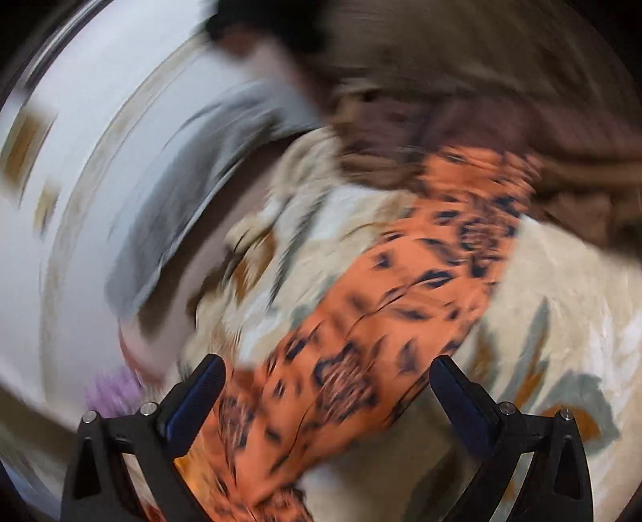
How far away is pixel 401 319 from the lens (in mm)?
170

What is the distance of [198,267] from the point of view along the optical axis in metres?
0.45

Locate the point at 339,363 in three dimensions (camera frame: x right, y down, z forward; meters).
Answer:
(0.012, 0.067, 0.190)

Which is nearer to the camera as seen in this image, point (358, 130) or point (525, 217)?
point (525, 217)

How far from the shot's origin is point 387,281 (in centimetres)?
19.4

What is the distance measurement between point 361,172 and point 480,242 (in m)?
0.19

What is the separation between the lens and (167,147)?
0.41 meters

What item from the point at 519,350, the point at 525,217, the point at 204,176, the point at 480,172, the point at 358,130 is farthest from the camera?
the point at 204,176

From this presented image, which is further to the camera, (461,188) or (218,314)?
(218,314)

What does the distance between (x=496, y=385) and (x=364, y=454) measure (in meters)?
0.10

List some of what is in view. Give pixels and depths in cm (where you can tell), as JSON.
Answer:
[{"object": "grey cloth", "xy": [192, 192], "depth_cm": 38.4}, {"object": "blanket", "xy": [553, 289]}, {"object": "dark brown cloth", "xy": [501, 120], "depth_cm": 14.9}]

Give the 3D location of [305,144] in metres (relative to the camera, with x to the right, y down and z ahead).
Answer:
(-0.036, -0.256, 0.406)

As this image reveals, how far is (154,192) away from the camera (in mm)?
344

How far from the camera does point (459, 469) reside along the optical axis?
9.3 cm

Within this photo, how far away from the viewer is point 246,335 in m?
0.30

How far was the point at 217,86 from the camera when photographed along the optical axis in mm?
526

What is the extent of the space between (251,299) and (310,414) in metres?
0.23

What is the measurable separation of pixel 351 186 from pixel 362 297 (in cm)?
17.2
